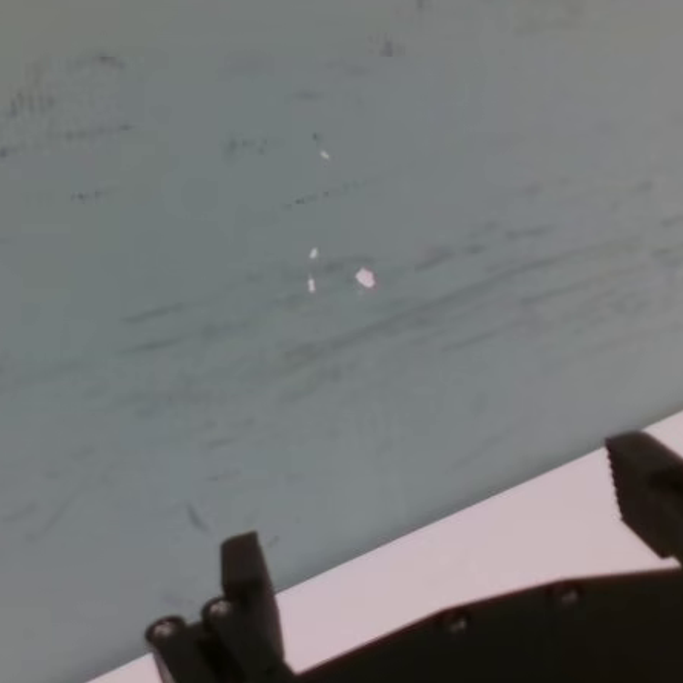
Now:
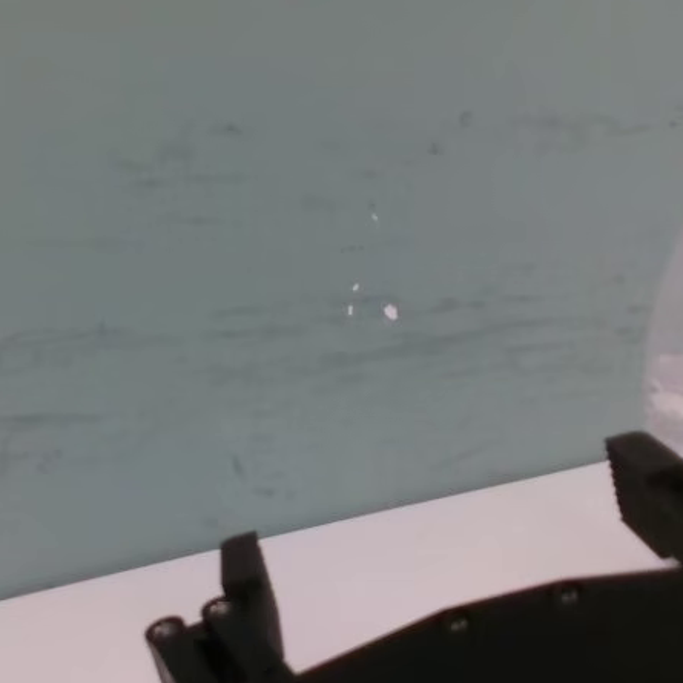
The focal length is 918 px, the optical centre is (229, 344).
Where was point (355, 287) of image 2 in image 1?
[313, 253]
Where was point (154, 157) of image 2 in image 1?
[1, 113]
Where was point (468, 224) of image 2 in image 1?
[448, 146]
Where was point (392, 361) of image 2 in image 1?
[376, 343]
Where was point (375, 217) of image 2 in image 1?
[325, 154]
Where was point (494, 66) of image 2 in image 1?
out of view
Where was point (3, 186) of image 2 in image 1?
out of view
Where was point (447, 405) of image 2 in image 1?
[454, 388]
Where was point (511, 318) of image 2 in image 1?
[519, 260]
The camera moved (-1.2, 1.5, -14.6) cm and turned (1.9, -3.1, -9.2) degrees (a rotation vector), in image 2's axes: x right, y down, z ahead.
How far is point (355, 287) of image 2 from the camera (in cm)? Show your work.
Same point in image 1: (313, 253)
Lens distortion: small
With the camera's turn undone = (313, 253) rotated by (-1.9, 3.1, 9.2) degrees = (374, 302)
Parallax in x = 374 - 355 = 19 px
Pixels from centre = 374 - 229 = 145 px
Depth = (focal length * move right - pixels from centre * move ahead) / parallax = (918 * (-1.2) - 145 * (-14.6)) / 19 = (-1101.6 - (-2117)) / 19 = 1015.4 / 19 = 53.4 cm
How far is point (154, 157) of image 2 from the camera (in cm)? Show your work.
Same point in image 1: (1, 113)
Lens distortion: small
With the camera's turn undone = (1, 113) rotated by (-1.9, 3.1, 9.2) degrees = (91, 118)
Parallax in x = 91 - 154 = -63 px
Pixels from centre = 91 - 229 = -138 px
Depth = (focal length * move right - pixels from centre * move ahead) / parallax = (918 * (-1.2) - (-138) * (-14.6)) / (-63) = (-1101.6 - 2014.8) / (-63) = -3116.4 / (-63) = 49.5 cm
